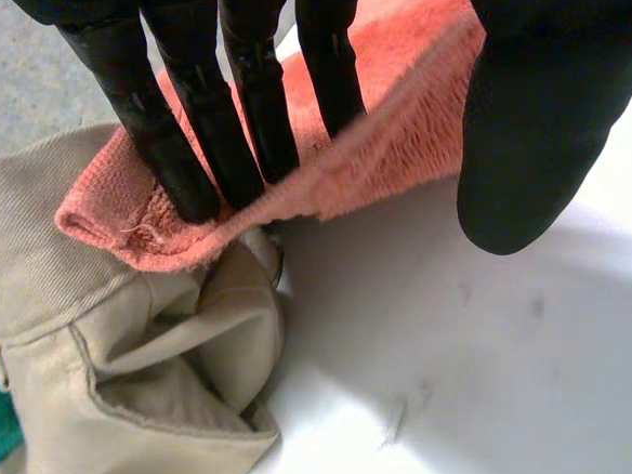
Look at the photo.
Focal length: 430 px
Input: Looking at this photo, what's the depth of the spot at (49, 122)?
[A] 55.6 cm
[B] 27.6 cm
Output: [A] 55.6 cm
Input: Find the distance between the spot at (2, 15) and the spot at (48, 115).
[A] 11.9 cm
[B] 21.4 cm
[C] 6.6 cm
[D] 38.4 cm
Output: [A] 11.9 cm
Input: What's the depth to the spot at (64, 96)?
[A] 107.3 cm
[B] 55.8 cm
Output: [B] 55.8 cm
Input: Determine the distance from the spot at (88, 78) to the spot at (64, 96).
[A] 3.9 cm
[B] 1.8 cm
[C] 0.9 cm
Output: [A] 3.9 cm
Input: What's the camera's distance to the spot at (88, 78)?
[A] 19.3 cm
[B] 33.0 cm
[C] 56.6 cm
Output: [C] 56.6 cm
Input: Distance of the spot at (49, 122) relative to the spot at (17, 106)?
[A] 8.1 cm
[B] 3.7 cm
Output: [B] 3.7 cm
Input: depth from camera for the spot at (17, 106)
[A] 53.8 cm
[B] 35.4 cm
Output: [A] 53.8 cm
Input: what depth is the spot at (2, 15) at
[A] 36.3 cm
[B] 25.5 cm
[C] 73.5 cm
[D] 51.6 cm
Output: [D] 51.6 cm
